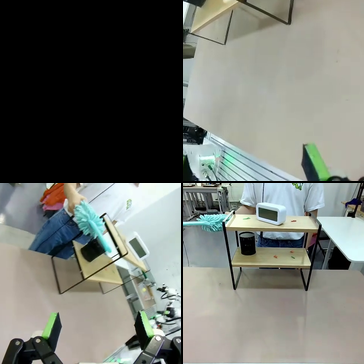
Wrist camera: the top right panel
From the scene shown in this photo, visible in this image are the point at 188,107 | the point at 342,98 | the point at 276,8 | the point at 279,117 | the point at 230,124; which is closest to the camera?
the point at 342,98

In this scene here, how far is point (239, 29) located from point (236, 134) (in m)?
0.40

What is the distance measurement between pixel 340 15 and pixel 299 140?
0.958ft

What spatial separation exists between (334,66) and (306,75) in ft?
0.26

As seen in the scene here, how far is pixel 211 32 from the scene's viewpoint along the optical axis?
40.26 inches

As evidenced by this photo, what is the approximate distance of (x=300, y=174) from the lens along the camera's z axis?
441 millimetres

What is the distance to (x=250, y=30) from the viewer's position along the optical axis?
723mm

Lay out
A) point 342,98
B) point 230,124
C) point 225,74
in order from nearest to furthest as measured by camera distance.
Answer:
point 342,98, point 230,124, point 225,74

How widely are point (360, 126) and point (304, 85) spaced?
0.17m

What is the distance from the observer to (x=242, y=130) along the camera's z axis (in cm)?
64.4

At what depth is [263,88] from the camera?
605 millimetres

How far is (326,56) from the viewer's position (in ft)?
1.48

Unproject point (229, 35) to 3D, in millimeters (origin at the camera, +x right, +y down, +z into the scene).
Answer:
(-185, -235, 855)

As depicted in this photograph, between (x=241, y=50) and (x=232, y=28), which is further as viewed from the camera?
(x=232, y=28)

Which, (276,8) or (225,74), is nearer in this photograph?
(276,8)

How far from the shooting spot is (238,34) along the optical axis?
2.589ft

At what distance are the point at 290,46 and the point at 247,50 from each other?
21.9 centimetres

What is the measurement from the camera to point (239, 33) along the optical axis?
30.89 inches

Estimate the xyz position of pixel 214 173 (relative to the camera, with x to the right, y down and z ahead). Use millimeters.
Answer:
(-286, 424, 968)

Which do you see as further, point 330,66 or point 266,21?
point 266,21

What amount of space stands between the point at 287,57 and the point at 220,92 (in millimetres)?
369

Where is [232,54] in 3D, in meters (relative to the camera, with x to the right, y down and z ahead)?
(-0.160, -0.140, 0.796)

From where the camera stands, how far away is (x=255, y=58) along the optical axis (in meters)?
0.66
